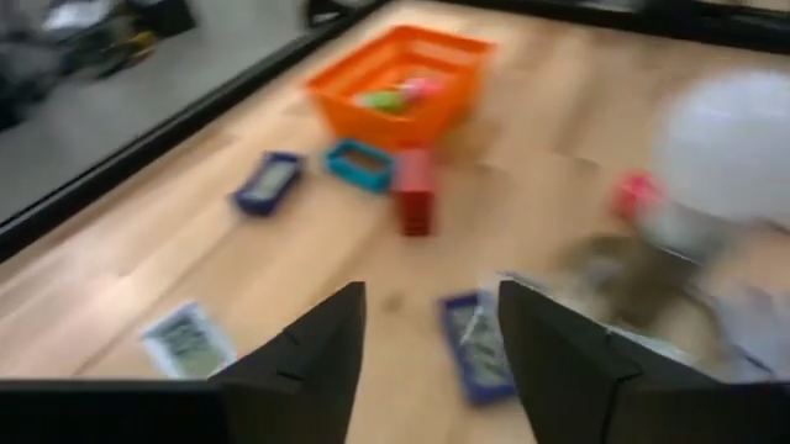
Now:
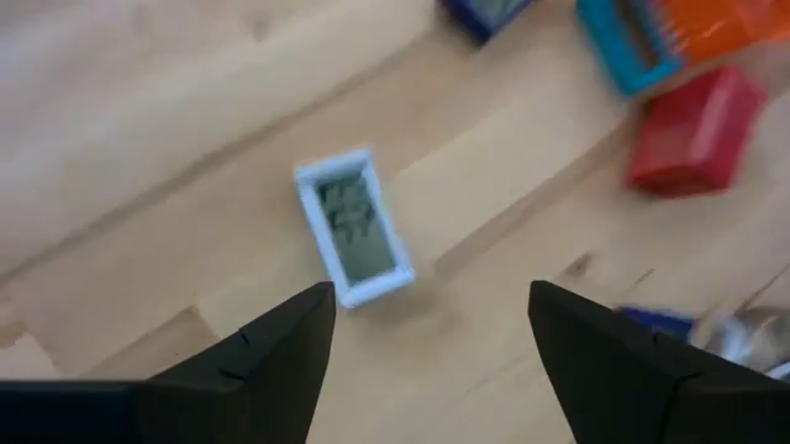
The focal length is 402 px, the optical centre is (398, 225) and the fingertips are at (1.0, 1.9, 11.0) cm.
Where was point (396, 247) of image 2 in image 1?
[225, 347]
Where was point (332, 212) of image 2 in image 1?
[174, 346]
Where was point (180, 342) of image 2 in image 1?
out of view
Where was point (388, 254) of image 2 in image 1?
[220, 355]
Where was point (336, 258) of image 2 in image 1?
[176, 374]
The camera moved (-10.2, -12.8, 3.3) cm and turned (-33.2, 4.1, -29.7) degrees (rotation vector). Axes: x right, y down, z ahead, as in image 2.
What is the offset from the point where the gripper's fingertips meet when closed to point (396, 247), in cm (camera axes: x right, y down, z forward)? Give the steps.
In image 1: (225, 347)
Lens distortion: small
Without the rotation = (225, 347) rotated by (33.2, -4.1, 29.7) degrees = (200, -5)
Disparity in y = -5 - 247 = -252 px
Pixels from centre = -5 - 225 = -230 px
Depth = (focal length · move down - pixels from centre · move ahead) / disparity = (402 · (-12.8) - (-230) · 3.3) / (-252) = (-5145.6 - (-759)) / (-252) = -4386.6 / (-252) = 17.4 cm
Right of the camera = (x - centre x) · depth / focal length = (396 - 398) · 17.4 / 402 = -0.1 cm
Down from the camera = (y - centre y) · depth / focal length = (247 - 225) · 17.4 / 402 = 1.0 cm
From the fingertips = (right, down, depth) - fingertips = (-0.1, 1.0, 17.4) - (1.0, 1.9, 11.0) = (-1.1, -0.9, 6.4) cm
Would closing now pinch that exact spot? no
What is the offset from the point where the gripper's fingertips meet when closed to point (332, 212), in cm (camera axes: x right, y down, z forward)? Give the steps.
In image 1: (174, 346)
Lens distortion: small
Without the rotation = (174, 346) rotated by (33.2, -4.1, 29.7) degrees = (144, -39)
Disparity in y = -39 - 212 = -251 px
Pixels from centre = -39 - 225 = -264 px
Depth = (focal length · move down - pixels from centre · move ahead) / disparity = (402 · (-12.8) - (-264) · 3.3) / (-251) = (-5145.6 - (-871.2)) / (-251) = -4274.4 / (-251) = 17.0 cm
Right of the camera = (x - centre x) · depth / focal length = (332 - 398) · 17.0 / 402 = -2.8 cm
Down from the camera = (y - centre y) · depth / focal length = (212 - 225) · 17.0 / 402 = -0.5 cm
From the fingertips = (right, down, depth) - fingertips = (-2.8, -0.5, 17.0) - (1.0, 1.9, 11.0) = (-3.8, -2.4, 6.0) cm
Would closing now pinch that exact spot? no
